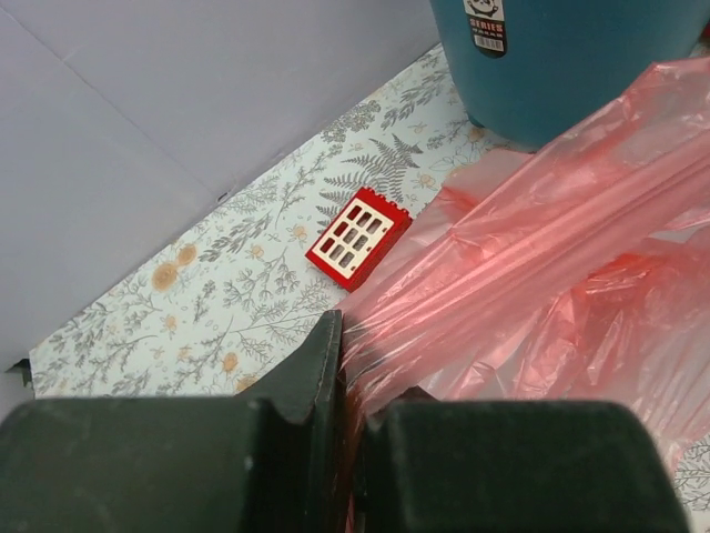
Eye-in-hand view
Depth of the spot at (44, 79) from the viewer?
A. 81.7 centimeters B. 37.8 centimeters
B. 37.8 centimeters
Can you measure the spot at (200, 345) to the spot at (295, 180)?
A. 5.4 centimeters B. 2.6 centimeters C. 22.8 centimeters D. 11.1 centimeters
C. 22.8 centimeters
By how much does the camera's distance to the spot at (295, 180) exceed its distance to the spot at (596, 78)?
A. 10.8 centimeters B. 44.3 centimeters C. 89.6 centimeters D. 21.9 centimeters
D. 21.9 centimeters
